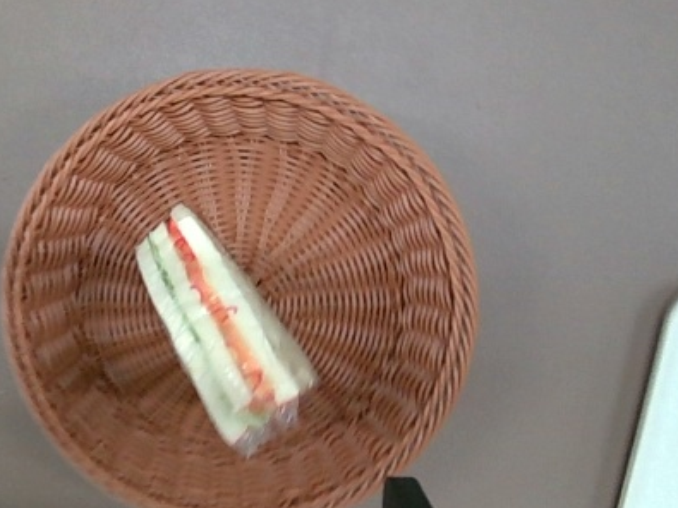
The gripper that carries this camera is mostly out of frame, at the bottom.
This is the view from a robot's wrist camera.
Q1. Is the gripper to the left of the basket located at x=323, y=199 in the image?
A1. yes

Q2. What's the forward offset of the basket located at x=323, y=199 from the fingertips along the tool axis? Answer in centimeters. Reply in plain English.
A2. In the gripper's forward direction, the gap from the tips to the basket located at x=323, y=199 measures 29.0 cm.

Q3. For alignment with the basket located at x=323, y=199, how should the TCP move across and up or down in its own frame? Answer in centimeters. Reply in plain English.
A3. The in-plane displacement from the gripper axis to the basket located at x=323, y=199 amounts to 6.8 cm to the right and 5.4 cm up.

